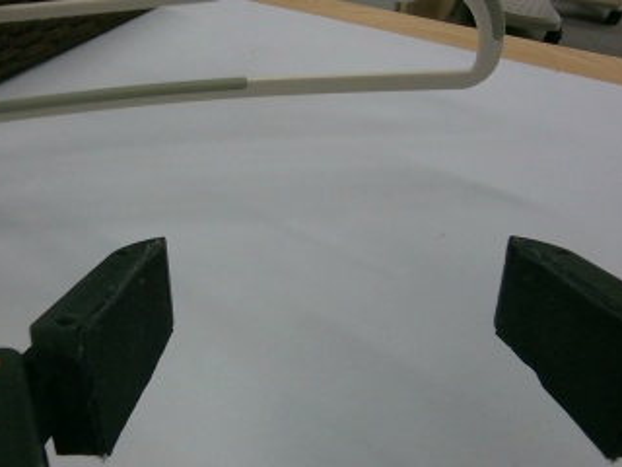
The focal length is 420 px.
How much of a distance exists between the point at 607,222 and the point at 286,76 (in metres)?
0.243

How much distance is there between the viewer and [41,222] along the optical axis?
0.834ft

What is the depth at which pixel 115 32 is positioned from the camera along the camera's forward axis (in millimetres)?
435

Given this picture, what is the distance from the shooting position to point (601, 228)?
240 millimetres

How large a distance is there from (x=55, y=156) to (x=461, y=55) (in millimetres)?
342

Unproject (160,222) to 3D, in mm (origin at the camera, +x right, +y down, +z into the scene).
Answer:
(-91, -6, 251)

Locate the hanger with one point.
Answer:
(275, 86)

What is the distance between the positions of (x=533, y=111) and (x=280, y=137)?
18.8 cm

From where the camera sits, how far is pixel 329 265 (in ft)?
0.747

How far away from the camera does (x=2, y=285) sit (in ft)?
0.735

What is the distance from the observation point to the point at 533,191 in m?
0.261

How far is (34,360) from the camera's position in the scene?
2.56 inches

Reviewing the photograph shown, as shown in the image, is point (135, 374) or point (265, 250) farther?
point (265, 250)

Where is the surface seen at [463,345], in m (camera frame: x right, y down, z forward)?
(0.070, 0.051, 0.196)

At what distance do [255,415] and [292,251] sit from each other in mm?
89

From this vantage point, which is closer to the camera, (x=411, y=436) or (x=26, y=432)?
(x=26, y=432)

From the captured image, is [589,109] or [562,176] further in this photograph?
[589,109]

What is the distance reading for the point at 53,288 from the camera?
22.1cm
